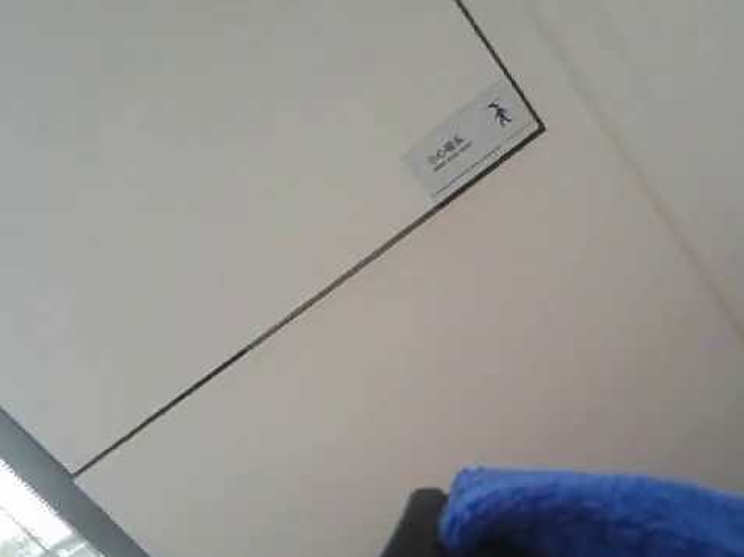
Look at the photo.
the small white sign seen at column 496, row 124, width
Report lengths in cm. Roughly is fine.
7 cm
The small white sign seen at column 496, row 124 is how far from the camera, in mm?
877 mm
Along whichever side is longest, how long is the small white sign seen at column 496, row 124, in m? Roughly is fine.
0.15 m
